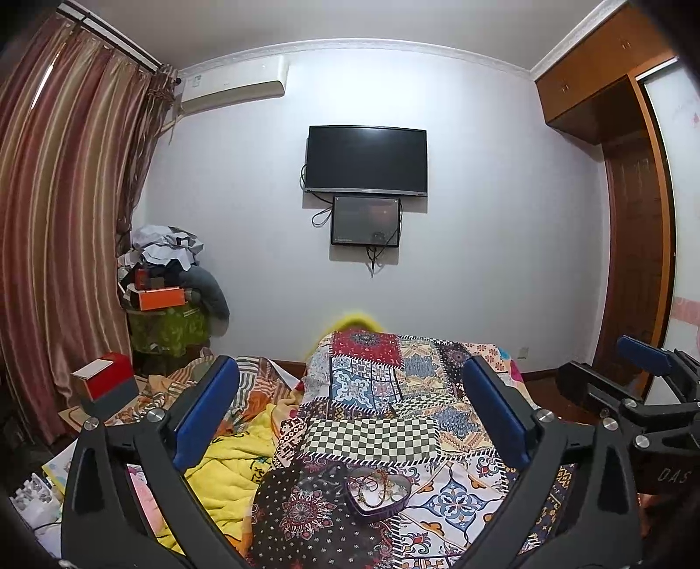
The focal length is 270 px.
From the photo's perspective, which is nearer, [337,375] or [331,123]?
[337,375]

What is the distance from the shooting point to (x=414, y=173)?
147.7 centimetres

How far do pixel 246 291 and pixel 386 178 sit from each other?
112.2 centimetres

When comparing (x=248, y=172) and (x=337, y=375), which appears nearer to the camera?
(x=337, y=375)

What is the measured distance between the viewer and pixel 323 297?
165.1 centimetres

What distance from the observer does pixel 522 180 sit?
1.50 meters

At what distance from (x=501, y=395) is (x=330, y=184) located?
5.114ft

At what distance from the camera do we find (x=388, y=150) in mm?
1464

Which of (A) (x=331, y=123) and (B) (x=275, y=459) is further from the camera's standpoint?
(A) (x=331, y=123)

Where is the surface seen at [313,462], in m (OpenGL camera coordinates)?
(-0.064, -0.307, -0.380)

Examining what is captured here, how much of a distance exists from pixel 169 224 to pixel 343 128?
1.39m

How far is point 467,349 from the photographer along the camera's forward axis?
0.96 m

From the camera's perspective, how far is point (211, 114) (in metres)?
1.52

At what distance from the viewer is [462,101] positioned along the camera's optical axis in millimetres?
1447

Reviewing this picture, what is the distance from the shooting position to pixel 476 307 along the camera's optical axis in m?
1.63

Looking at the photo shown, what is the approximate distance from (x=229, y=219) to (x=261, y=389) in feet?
3.72

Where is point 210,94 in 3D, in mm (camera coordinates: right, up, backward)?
(-1003, 1335, -1377)
